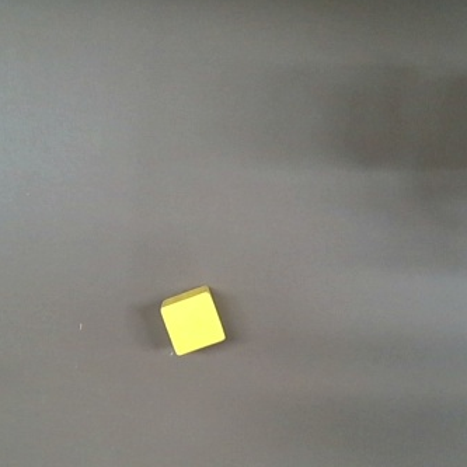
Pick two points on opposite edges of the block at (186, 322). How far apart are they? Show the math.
Real size ~ 5.4 cm
Opposite edges: (165, 330), (219, 311)
Size in the image = sqrt((219 - 165)**2 + (330 - 311)**2) = 57 px
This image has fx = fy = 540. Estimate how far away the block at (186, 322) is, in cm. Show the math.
Distance from the camera = focal length * real size / size in the image = 540 * 5.4 / 57 = 51.2 cm
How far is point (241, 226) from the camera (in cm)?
54.6
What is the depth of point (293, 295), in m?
0.554
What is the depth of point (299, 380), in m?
0.566
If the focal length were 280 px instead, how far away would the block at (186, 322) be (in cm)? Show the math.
Distance from the camera = focal length * real size / size in the image = 280 * 5.4 / 57 = 26.5 cm
